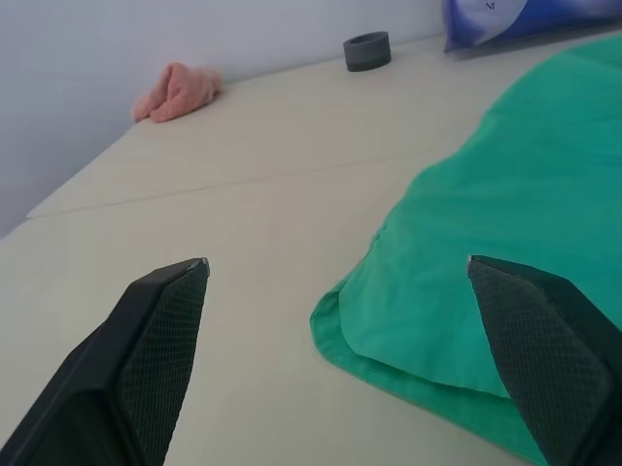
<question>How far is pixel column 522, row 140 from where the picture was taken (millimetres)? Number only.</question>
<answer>226</answer>
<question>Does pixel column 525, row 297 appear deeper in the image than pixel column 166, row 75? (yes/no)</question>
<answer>no</answer>
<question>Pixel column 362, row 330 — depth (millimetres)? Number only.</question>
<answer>162</answer>
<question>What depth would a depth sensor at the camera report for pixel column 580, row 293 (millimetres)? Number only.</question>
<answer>71</answer>
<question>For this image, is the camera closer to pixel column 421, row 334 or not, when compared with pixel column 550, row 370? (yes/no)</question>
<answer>no</answer>
